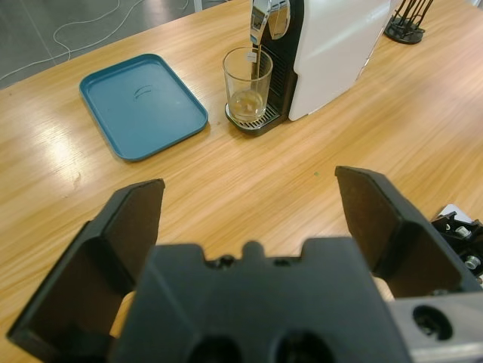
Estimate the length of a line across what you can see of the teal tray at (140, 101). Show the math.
True span ~ 17.4 cm
Edges: (98, 126), (183, 83)
Span in the image = sqrt((183 - 98)**2 + (126 - 83)**2) = 95 px
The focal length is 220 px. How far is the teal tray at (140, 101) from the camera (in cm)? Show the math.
Distance from the camera = focal length * true span / span in the image = 220 * 17.4 / 95 = 40.3 cm
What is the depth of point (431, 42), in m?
0.553
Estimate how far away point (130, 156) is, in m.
0.370
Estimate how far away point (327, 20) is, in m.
0.269
